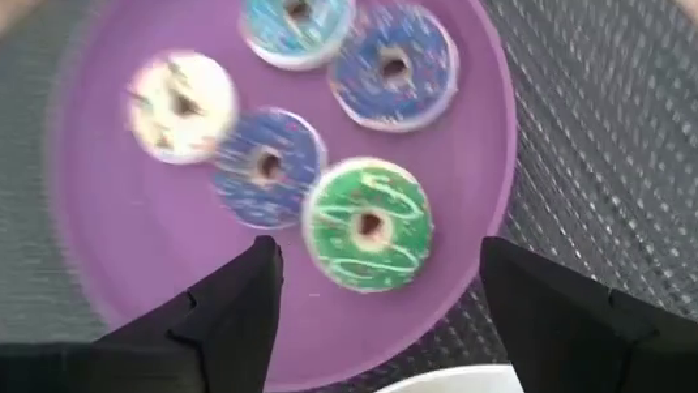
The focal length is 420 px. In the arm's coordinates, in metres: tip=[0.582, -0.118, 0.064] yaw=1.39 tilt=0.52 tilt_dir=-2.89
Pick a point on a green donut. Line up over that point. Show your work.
Green donut: at (368, 223)
Going straight down, the gripper lands at: (399, 245)
Offset right in the picture: about -0.012 m
Offset up in the picture: about 0.008 m
Picture right, in the arm's axes = (cos(yaw), sin(yaw)) = (cos(1.39), sin(1.39)) = (0.180, 0.984)
Picture up, in the arm's axes = (-sin(yaw), cos(yaw)) = (-0.984, 0.180)
Move = offset right * picture right + offset up * picture up = -0.012 * (0.180, 0.984) + 0.008 * (-0.984, 0.180) = (-0.010, -0.010) m
Goal = tip + move = (0.582, -0.118) + (-0.010, -0.010) = (0.572, -0.128) m
Distance to move = sqrt((-0.010)^2 + (-0.010)^2) = 0.014 m
Lined up already (within 0.02 m)? 0.014 < 0.02, so yes
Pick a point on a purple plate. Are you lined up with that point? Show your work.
Purple plate: at (150, 231)
Going straight down, the gripper lands at: (399, 245)
Offset right in the picture: about -0.113 m
Offset up in the picture: about 0.004 m
Picture right, in the arm's axes = (cos(yaw), sin(yaw)) = (cos(1.39), sin(1.39)) = (0.180, 0.984)
Picture up, in the arm's axes = (-sin(yaw), cos(yaw)) = (-0.984, 0.180)
Move = offset right * picture right + offset up * picture up = -0.113 * (0.180, 0.984) + 0.004 * (-0.984, 0.180) = (-0.024, -0.110) m
Goal = tip + move = (0.582, -0.118) + (-0.024, -0.110) = (0.558, -0.228) m
Distance to move = sqrt((-0.024)^2 + (-0.110)^2) = 0.113 m
Lined up (within 0.02 m)? 0.113 >= 0.02, so no
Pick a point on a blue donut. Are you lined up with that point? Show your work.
Blue donut: at (260, 191)
Going straight down, the gripper lands at: (399, 245)
Offset right in the picture: about -0.056 m
Offset up in the picture: about 0.020 m
Picture right, in the arm's axes = (cos(yaw), sin(yaw)) = (cos(1.39), sin(1.39)) = (0.180, 0.984)
Picture up, in the arm's axes = (-sin(yaw), cos(yaw)) = (-0.984, 0.180)
Move = offset right * picture right + offset up * picture up = -0.056 * (0.180, 0.984) + 0.020 * (-0.984, 0.180) = (-0.030, -0.052) m
Goal = tip + move = (0.582, -0.118) + (-0.030, -0.052) = (0.552, -0.170) m
Distance to move = sqrt((-0.030)^2 + (-0.052)^2) = 0.060 m
Lined up (within 0.02 m)? 0.060 >= 0.02, so no
